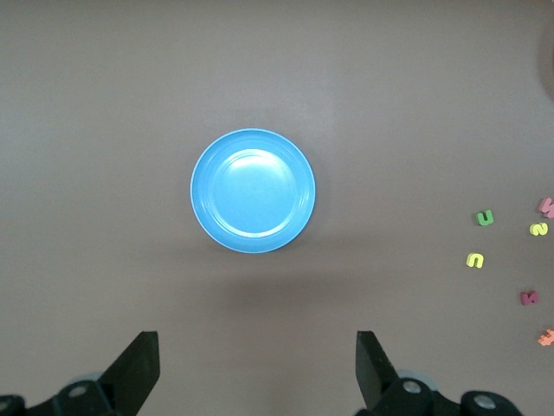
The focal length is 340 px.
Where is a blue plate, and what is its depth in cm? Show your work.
Pixel: (253, 184)
Opposite edges: (190, 190), (314, 190)
Apparent span = 314 - 190 = 124 px
Real span ≈ 19.6 cm
Depth = focal length × real span / apparent span = 340 × 19.6 / 124 = 53.7 cm
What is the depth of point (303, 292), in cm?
57.5
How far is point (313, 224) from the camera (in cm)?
56.0
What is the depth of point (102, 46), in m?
0.524
